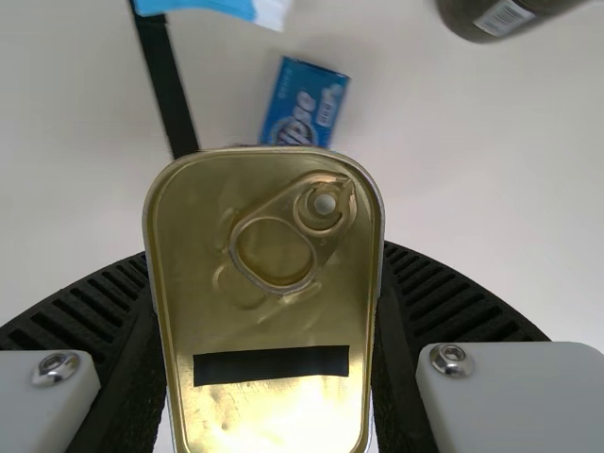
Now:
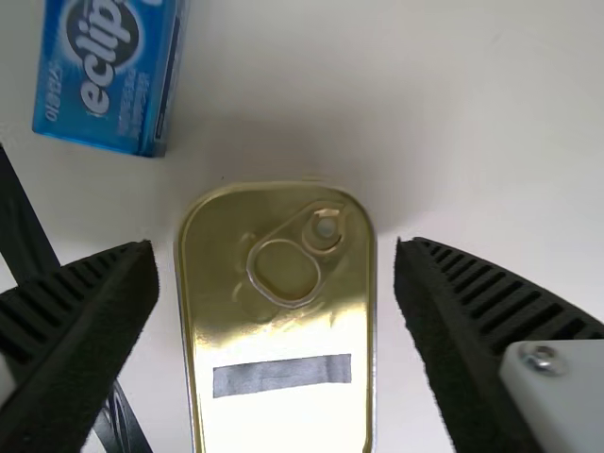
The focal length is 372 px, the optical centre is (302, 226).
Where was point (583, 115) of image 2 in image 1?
[587, 199]
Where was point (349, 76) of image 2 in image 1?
[429, 166]
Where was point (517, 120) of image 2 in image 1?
[540, 199]
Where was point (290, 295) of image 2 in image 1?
moved
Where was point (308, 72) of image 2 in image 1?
[403, 162]
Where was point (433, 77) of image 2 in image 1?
[484, 169]
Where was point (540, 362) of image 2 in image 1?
on the gripper
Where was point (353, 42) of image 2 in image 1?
[433, 146]
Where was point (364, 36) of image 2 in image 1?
[441, 142]
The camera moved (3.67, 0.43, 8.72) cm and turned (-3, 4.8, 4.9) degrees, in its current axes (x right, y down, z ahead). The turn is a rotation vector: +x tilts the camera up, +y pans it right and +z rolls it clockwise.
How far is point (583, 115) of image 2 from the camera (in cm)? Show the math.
Same point in image 1: (587, 199)
Lens distortion: small
Corrected for the turn = (587, 199) rotated by (3, -4.8, -4.9) degrees = (538, 160)
Disparity in x = 538 - 583 = -45 px
Pixels from centre = 538 - 302 = 236 px
Depth = (focal length * move right - pixels from centre * move ahead) / disparity = (372 * 3.67 - 236 * 8.72) / (-45) = (1365.24 - 2057.92) / (-45) = -692.68 / (-45) = 15.4 cm
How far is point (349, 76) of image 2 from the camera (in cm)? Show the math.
Same point in image 1: (429, 166)
Lens distortion: small
Corrected for the turn = (429, 166) rotated by (3, -4.8, -4.9) degrees = (390, 138)
Disparity in y = 138 - 76 = 62 px
Pixels from centre = 138 - 226 = -88 px
Depth = (focal length * move down - pixels from centre * move ahead) / disparity = (372 * 0.43 - (-88) * 8.72) / 62 = (159.96 - (-767.36)) / 62 = 927.32 / 62 = 15.0 cm
